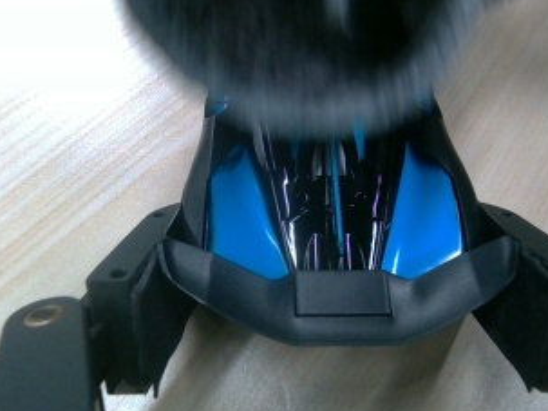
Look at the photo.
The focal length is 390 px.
[request] Which has the larger depth value, the spot at (279, 142) or the spot at (116, 105)?
[reply] The spot at (116, 105).
[request] If you stretched a string from the spot at (310, 256) straight to the spot at (18, 114), how long would it be, in inches?
[reply] 4.8 inches.
[request] What's the difference between how far the spot at (105, 47) is and how far the spot at (310, 256) is from the camera, in inches?
[reply] 3.2 inches.
[request] Next: the spot at (346, 272) or the spot at (80, 401), which is closer to the camera?
[reply] The spot at (80, 401).
[request] Is it more than 2 inches from the camera to the spot at (18, 114)? Reply YES or NO.
[reply] YES.
[request] Kindly provide the distance between the spot at (279, 142) and the spot at (116, 105). Measure in inches.
[reply] 3.2 inches.
[request] Please estimate how far the spot at (105, 47) lies from the spot at (346, 272). Measure in inches.
[reply] 5.4 inches.
